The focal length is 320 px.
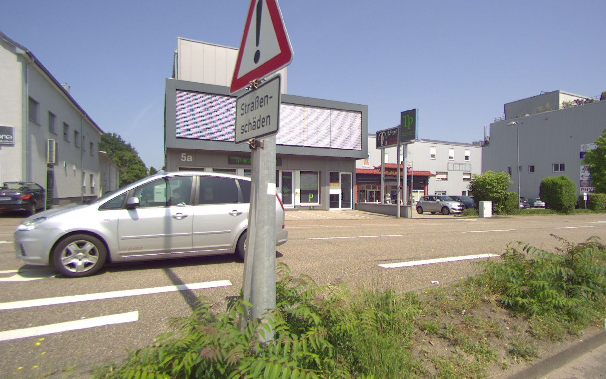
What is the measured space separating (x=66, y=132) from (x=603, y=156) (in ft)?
152

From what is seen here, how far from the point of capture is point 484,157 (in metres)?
62.0

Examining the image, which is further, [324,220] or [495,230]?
[324,220]

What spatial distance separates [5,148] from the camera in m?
16.3

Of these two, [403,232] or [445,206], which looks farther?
[445,206]

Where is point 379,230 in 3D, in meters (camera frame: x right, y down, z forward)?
(2.67, 1.36, 11.17)

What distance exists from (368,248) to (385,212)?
44.6 feet

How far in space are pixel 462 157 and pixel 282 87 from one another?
53817 millimetres

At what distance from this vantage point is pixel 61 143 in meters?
23.7

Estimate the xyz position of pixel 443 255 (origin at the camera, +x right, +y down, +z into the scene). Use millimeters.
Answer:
(2880, 1297, 6539)

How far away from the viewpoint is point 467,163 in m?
49.9

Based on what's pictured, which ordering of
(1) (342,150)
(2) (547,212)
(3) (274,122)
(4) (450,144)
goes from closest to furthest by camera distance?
1. (3) (274,122)
2. (1) (342,150)
3. (2) (547,212)
4. (4) (450,144)

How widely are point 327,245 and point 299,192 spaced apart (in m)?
1.82

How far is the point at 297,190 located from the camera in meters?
6.41

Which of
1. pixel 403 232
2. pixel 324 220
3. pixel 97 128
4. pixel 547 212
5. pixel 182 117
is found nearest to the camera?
pixel 403 232

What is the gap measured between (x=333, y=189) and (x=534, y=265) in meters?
19.9

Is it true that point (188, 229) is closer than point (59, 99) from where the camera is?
Yes

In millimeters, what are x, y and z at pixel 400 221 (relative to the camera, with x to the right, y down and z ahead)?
(4608, 1441, 15179)

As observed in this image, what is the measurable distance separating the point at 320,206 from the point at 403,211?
246 inches

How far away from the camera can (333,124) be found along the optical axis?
22513 millimetres

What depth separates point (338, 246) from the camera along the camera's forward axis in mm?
7605

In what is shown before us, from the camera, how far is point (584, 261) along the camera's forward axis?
177 inches

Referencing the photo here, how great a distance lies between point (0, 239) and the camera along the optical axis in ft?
24.7
